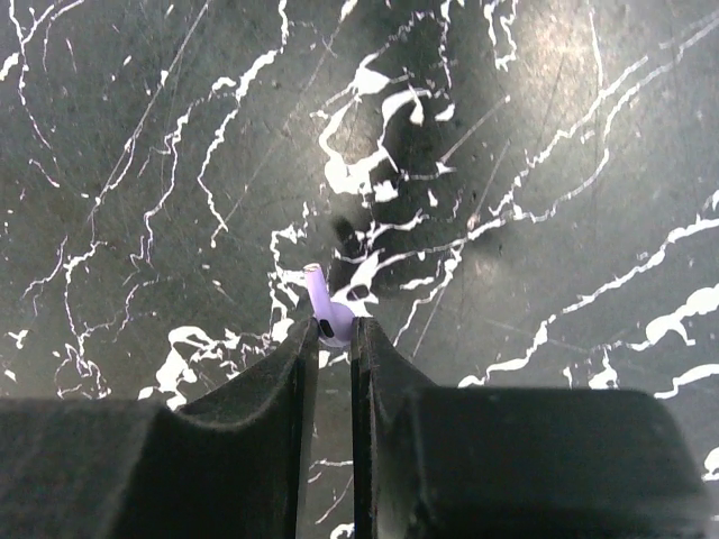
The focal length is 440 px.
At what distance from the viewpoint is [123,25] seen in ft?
0.438

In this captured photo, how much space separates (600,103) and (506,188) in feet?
0.109

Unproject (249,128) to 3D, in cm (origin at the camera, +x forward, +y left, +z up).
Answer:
(14.3, 3.6, 4.7)

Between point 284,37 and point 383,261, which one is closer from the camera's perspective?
point 284,37

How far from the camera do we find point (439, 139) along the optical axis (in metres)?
0.133

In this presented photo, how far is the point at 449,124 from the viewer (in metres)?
0.130

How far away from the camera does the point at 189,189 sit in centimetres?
15.8

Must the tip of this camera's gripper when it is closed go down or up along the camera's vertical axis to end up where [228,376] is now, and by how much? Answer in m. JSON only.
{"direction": "down", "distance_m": 0.031}

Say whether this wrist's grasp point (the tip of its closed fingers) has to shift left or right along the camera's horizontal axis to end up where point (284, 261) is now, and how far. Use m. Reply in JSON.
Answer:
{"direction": "left", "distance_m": 0.020}

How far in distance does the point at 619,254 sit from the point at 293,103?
11.3cm

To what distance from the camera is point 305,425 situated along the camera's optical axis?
98 mm

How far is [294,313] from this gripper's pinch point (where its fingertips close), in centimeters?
3.4

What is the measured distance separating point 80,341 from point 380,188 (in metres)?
0.170

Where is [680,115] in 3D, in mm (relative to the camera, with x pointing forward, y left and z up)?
(117, -86, 43)

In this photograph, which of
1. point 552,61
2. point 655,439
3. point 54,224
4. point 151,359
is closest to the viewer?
point 655,439

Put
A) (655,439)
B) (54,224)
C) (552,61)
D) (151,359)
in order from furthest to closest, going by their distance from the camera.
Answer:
(151,359), (54,224), (552,61), (655,439)

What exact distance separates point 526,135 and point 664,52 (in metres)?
0.037

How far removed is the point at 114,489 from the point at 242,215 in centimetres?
13.8

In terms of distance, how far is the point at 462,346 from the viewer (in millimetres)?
170

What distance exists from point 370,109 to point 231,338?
11.4 centimetres

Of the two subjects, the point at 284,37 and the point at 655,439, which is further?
the point at 284,37

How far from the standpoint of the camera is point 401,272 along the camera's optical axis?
0.520 feet

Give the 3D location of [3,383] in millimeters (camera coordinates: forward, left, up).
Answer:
(244, 199, -61)

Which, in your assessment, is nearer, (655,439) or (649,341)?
(655,439)

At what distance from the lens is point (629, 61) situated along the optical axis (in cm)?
11.4

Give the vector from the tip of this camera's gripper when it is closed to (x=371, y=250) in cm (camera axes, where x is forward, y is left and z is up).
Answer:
(0.7, -1.2, 2.5)

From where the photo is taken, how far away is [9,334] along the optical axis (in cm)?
22.0
